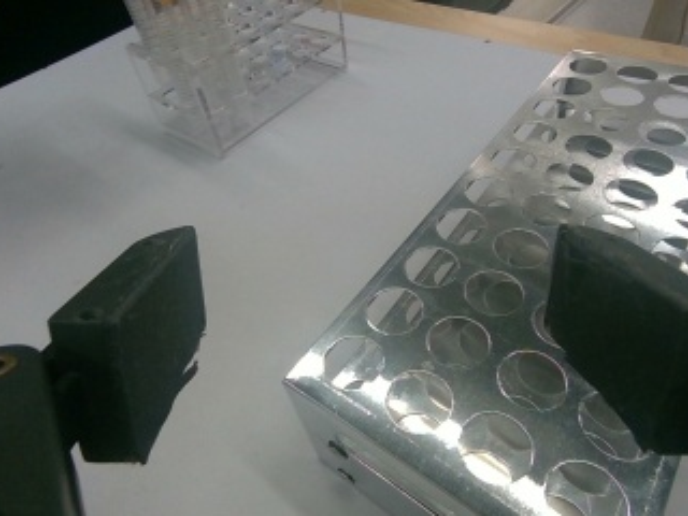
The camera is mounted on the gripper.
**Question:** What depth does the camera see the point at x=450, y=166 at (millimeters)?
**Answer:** 319mm

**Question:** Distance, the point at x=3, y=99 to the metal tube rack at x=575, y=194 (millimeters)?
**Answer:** 541mm

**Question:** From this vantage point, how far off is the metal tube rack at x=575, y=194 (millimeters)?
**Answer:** 184mm

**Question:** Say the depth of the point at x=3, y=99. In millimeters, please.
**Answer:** 471mm

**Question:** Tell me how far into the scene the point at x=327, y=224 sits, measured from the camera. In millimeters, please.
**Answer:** 296mm

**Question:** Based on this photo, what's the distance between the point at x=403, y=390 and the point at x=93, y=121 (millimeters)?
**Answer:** 406mm

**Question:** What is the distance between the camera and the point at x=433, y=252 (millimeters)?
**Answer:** 173mm

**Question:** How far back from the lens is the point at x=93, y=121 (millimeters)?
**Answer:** 419mm

